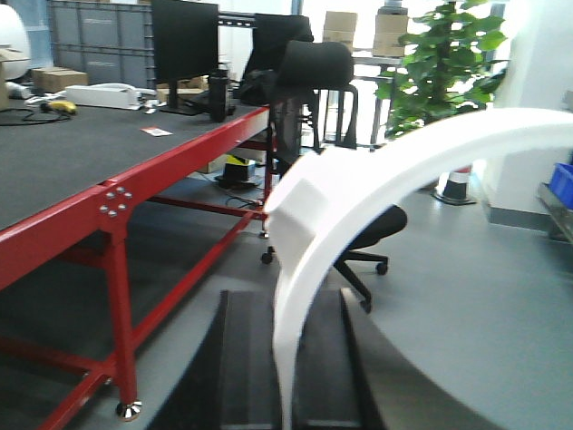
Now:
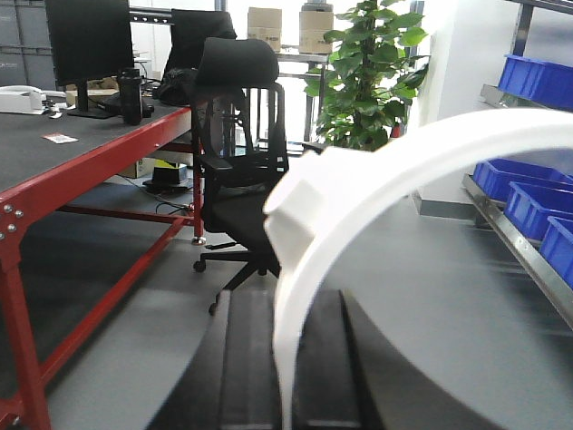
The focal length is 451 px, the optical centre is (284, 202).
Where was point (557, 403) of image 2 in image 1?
out of view
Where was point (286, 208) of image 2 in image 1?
moved
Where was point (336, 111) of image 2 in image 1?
[406, 114]
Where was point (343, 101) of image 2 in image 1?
[414, 104]
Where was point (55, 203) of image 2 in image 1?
[155, 188]
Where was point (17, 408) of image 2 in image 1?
[110, 369]
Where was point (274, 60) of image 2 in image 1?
[350, 62]
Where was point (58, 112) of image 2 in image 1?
[151, 108]
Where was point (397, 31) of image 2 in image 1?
[475, 35]
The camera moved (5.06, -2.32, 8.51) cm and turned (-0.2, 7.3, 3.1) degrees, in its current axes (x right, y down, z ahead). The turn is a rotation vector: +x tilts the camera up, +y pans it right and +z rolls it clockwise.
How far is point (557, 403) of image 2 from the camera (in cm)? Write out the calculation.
Same point in image 1: out of view, so can't triangulate
Depth by eye ≈ 153.5 cm
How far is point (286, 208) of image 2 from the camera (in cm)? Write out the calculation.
Same point in image 1: it moved, so can't triangulate
Depth by eye ≈ 9.2 cm
